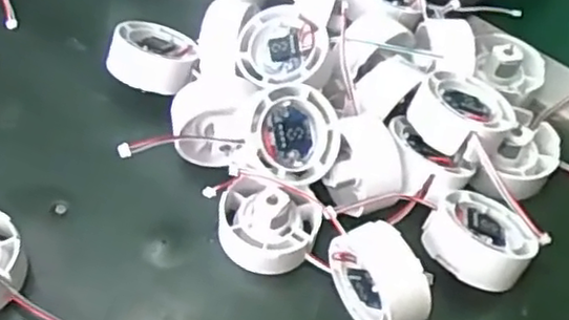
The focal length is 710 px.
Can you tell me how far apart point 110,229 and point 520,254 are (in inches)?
8.59

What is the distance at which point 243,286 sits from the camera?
0.381m

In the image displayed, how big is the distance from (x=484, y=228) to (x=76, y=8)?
324 mm

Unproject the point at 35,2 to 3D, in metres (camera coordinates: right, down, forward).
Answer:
(-0.181, -0.114, 0.501)

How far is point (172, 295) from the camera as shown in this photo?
376 millimetres

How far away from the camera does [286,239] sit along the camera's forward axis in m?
0.384

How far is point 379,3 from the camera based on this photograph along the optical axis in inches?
18.42

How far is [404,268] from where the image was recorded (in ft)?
1.125

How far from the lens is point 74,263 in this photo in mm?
384

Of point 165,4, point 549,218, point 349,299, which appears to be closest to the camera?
point 349,299

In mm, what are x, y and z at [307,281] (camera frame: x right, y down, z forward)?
(12, 66, 388)

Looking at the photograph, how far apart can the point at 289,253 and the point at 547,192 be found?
0.529ft

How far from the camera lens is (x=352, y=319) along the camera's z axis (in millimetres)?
375

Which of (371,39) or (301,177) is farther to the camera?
(371,39)

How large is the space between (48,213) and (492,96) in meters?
0.264

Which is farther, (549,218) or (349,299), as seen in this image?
(549,218)

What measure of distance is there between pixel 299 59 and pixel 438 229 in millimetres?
122

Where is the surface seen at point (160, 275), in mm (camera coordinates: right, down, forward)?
(-68, 63, 382)

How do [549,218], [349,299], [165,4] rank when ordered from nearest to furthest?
[349,299] → [549,218] → [165,4]

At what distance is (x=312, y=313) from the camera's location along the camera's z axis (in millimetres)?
377

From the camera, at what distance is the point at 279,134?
0.374 meters

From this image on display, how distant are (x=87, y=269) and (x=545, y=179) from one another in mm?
268

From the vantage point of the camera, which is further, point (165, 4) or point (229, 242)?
point (165, 4)
